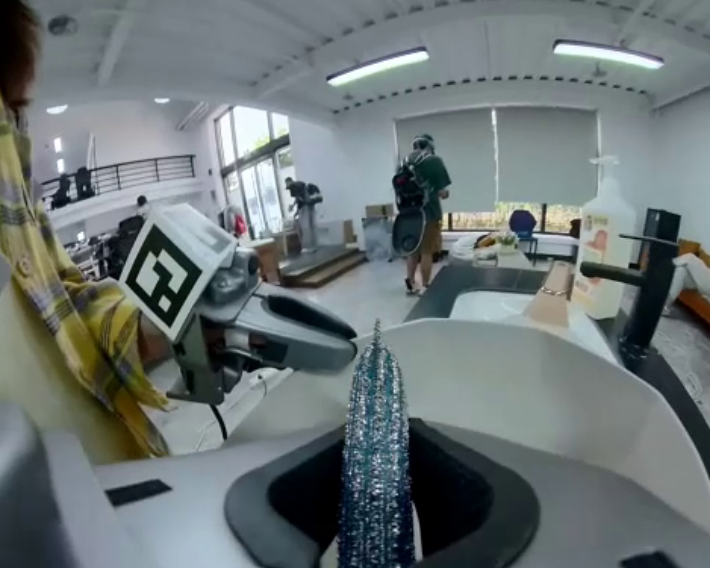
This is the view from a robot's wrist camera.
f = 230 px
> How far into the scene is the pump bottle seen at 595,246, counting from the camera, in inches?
Close to 11.1 in.
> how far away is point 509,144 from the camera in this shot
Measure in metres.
The camera is 2.785 m from point 509,144.
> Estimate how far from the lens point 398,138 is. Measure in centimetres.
354.7 cm, roughly.
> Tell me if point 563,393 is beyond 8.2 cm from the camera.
yes
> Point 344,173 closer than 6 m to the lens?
yes
